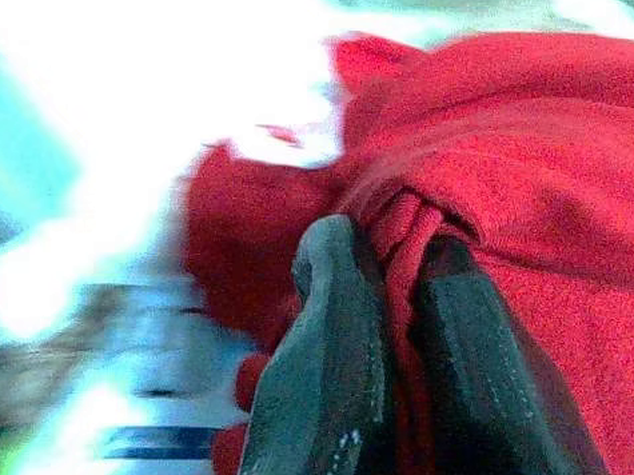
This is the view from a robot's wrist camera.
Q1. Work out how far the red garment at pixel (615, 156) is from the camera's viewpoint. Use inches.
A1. 3.8 in.

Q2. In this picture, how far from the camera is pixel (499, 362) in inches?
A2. 2.4 in.

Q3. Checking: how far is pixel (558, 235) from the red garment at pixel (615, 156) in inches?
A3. 0.9 in.

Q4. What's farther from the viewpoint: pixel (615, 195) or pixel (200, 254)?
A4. Pixel (200, 254).

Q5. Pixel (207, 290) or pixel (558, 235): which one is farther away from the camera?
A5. Pixel (207, 290).

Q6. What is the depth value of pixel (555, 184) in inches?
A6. 3.5 in.

